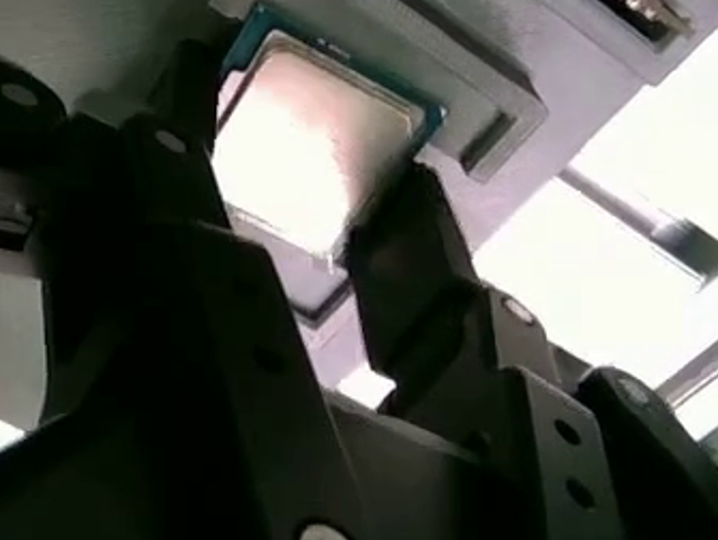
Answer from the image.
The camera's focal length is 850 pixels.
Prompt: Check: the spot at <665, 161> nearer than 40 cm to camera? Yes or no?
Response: Yes.

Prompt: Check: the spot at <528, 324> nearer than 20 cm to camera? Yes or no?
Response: Yes.

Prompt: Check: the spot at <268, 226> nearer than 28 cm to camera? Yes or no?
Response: Yes.

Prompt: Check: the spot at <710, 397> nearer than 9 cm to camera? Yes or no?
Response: No.

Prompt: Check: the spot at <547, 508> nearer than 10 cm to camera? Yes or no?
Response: Yes.

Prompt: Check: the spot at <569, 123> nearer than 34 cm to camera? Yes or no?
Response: Yes.

